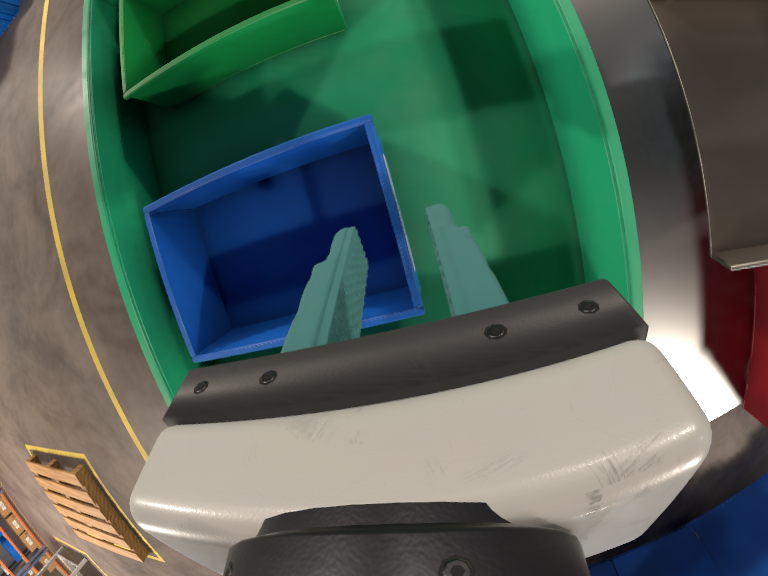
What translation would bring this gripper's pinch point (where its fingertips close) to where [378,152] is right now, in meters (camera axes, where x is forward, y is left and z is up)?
(-0.007, 0.009, 0.044)

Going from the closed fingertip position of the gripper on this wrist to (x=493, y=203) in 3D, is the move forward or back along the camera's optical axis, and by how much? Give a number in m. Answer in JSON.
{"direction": "forward", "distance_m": 0.051}

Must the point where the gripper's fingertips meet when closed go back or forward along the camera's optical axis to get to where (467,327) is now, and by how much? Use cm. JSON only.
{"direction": "back", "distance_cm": 11.2}

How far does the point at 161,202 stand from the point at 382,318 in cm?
16.2

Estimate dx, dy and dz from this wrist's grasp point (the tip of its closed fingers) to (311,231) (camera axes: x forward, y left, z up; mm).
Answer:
(65, 58, 14)

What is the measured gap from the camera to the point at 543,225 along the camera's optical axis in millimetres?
235

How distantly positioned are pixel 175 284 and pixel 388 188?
0.158 m

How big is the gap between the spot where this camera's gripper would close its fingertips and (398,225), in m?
0.007

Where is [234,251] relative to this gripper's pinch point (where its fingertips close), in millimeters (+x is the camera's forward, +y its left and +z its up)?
(74, 123, 2)

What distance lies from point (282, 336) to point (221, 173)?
106 millimetres

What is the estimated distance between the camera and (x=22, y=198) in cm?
116.5

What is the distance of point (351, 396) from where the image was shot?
0.064 m

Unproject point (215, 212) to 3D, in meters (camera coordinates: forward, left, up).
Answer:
(0.252, 0.132, 0.059)

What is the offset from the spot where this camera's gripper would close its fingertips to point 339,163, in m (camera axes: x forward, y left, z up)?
(0.051, 0.037, 0.060)

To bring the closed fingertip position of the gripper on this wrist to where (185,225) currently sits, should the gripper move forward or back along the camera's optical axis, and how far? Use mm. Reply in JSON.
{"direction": "forward", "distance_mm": 54}

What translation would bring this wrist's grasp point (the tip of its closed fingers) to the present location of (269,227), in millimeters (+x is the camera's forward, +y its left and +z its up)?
(67, 91, 18)

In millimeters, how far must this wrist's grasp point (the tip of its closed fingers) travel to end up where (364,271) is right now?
25

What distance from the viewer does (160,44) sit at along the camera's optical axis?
0.701 feet

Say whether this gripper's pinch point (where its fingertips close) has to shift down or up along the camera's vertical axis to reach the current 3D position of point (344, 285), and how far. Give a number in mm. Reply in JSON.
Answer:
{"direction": "down", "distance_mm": 26}

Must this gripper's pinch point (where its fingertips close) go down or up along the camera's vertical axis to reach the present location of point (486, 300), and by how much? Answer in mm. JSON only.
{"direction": "down", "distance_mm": 30}
